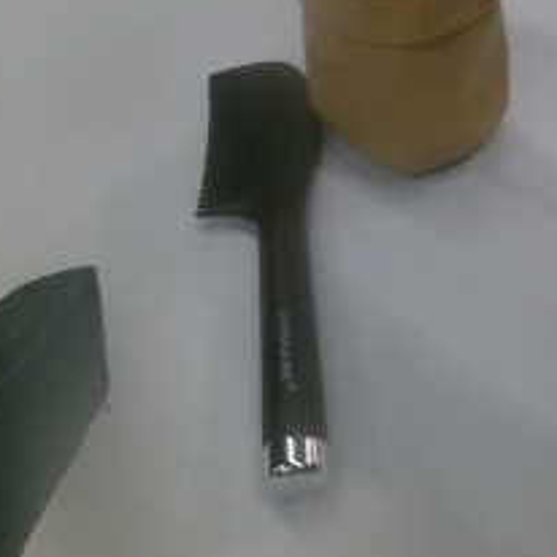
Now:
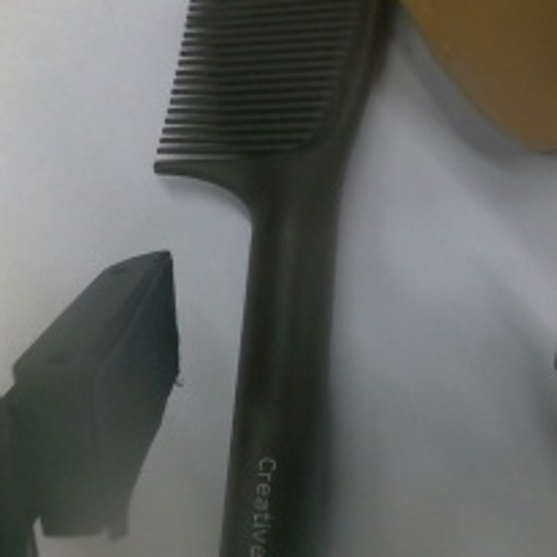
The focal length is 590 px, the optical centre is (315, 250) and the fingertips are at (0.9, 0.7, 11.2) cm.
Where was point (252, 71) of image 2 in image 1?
[248, 158]
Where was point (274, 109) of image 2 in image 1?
[263, 171]
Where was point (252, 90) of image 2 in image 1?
[249, 166]
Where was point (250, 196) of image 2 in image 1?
[253, 216]
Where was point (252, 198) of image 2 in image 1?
[255, 217]
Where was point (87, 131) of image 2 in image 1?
[150, 209]
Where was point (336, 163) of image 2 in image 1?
[301, 191]
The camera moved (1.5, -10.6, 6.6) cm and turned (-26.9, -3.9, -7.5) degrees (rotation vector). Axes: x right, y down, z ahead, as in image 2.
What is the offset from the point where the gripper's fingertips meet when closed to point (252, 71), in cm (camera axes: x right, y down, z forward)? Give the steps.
In image 1: (248, 158)
Lens distortion: small
With the camera's turn undone = (248, 158) rotated by (26.9, 3.9, 7.5) degrees = (315, -180)
Parallax in y = -180 - 71 = -251 px
Pixels from centre = -180 - 250 = -430 px
Depth = (focal length * move down - pixels from centre * move ahead) / parallax = (590 * (-10.6) - (-430) * 6.6) / (-251) = (-6254 - (-2838)) / (-251) = -3416 / (-251) = 13.6 cm
Right of the camera = (x - centre x) * depth / focal length = (252 - 315) * 13.6 / 590 = -1.5 cm
Down from the camera = (y - centre y) * depth / focal length = (71 - 250) * 13.6 / 590 = -4.1 cm
Offset = (right, down, depth) - fingertips = (-1.5, -4.1, 13.6) - (0.9, 0.7, 11.2) = (-2.4, -4.8, 2.4) cm
Between the fingers? no
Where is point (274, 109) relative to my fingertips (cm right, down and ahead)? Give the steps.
In image 1: (263, 171)
Lens distortion: small
With the camera's turn undone = (263, 171) rotated by (26.9, 3.9, 7.5) degrees = (331, -159)
Parallax in y = -159 - 109 = -268 px
Pixels from centre = -159 - 250 = -409 px
Depth = (focal length * move down - pixels from centre * move ahead) / parallax = (590 * (-10.6) - (-409) * 6.6) / (-268) = (-6254 - (-2699.4)) / (-268) = -3554.6 / (-268) = 13.3 cm
Right of the camera = (x - centre x) * depth / focal length = (274 - 315) * 13.3 / 590 = -0.9 cm
Down from the camera = (y - centre y) * depth / focal length = (109 - 250) * 13.3 / 590 = -3.2 cm
Offset = (right, down, depth) - fingertips = (-0.9, -3.2, 13.3) - (0.9, 0.7, 11.2) = (-1.8, -3.9, 2.1) cm
Between the fingers? no
